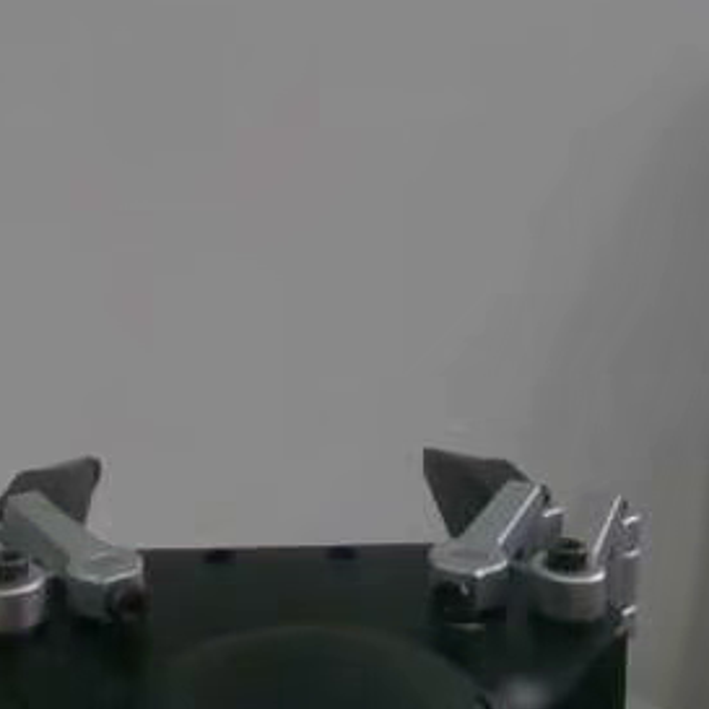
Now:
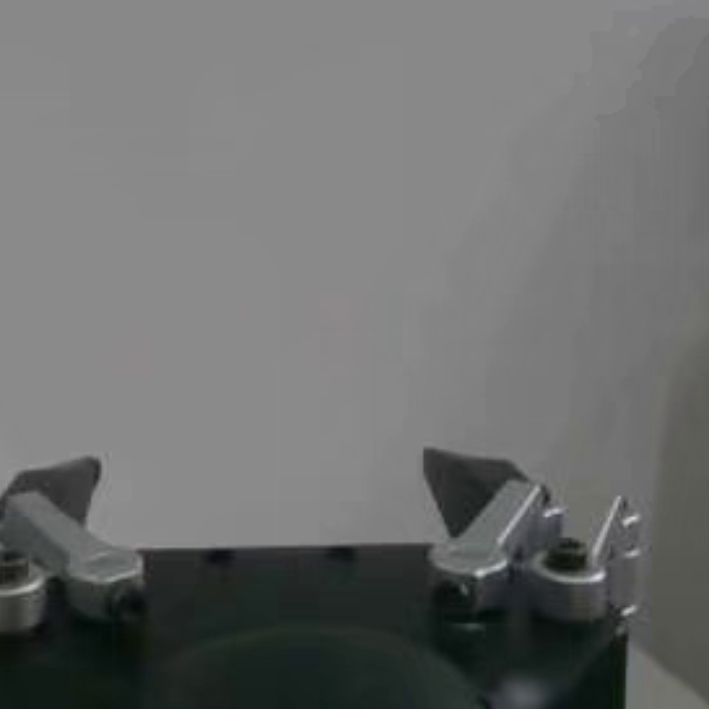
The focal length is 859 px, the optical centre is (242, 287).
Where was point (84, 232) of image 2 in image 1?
[116, 305]
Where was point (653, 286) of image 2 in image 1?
[690, 351]
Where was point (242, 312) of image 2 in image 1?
[273, 383]
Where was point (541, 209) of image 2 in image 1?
[573, 274]
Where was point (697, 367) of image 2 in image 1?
out of view
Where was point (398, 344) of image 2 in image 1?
[430, 412]
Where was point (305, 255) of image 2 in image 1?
[335, 325]
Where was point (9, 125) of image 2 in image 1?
[42, 202]
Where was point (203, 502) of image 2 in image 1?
hidden
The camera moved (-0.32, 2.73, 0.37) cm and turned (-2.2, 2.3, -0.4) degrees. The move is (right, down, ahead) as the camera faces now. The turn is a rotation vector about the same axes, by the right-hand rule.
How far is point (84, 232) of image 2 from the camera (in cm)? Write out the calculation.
Match in image 1: (116, 305)
Lens distortion: small
Without the rotation = (116, 305) rotated by (2.2, -2.3, 0.4) degrees = (81, 271)
Disparity in y = 271 - 232 = 39 px
Pixels from centre = 271 - 287 = -16 px
Depth = (focal length * move down - pixels from centre * move ahead) / disparity = (859 * 2.73 - (-16) * 0.37) / 39 = (2345.07 - (-5.92)) / 39 = 2350.99 / 39 = 60.3 cm
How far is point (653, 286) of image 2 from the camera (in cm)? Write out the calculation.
Match in image 1: (690, 351)
Lens distortion: small
Without the rotation = (690, 351) rotated by (2.2, -2.3, 0.4) degrees = (646, 320)
Disparity in y = 320 - 286 = 34 px
Pixels from centre = 320 - 287 = 33 px
Depth = (focal length * move down - pixels from centre * move ahead) / disparity = (859 * 2.73 - 33 * 0.37) / 34 = (2345.07 - 12.21) / 34 = 2332.86 / 34 = 68.6 cm
